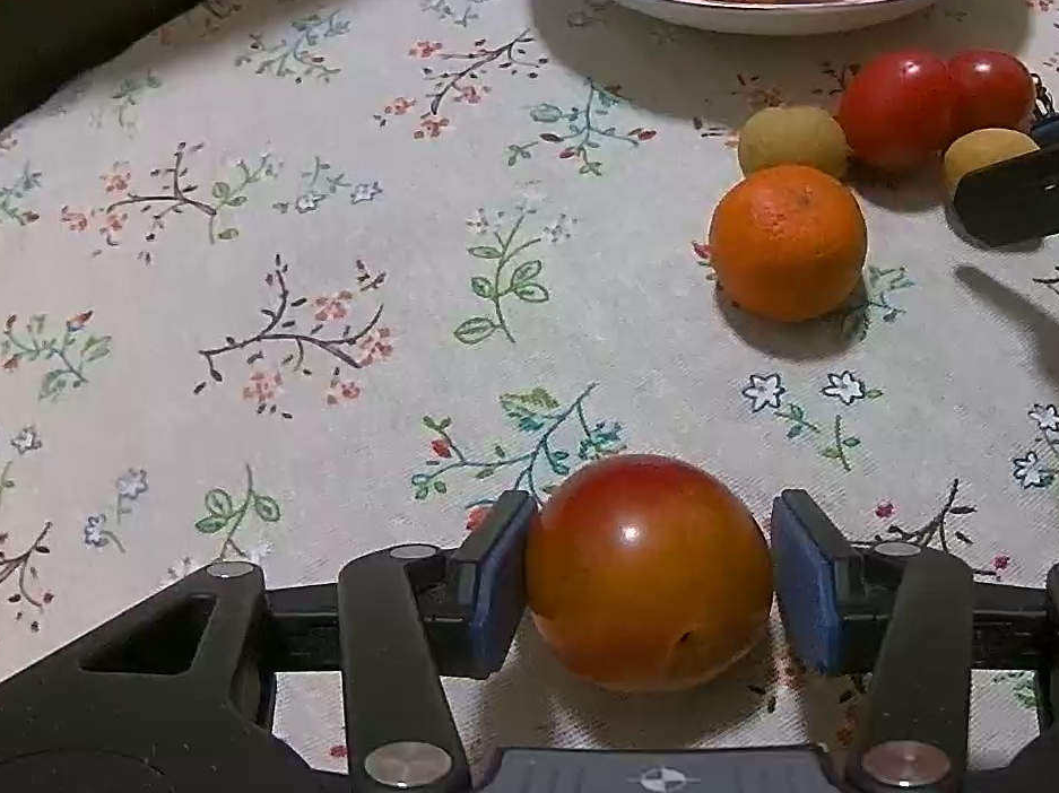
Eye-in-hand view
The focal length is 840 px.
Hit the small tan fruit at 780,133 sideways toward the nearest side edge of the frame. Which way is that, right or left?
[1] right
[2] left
1
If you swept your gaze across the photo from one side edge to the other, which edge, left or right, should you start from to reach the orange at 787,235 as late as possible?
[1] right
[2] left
2
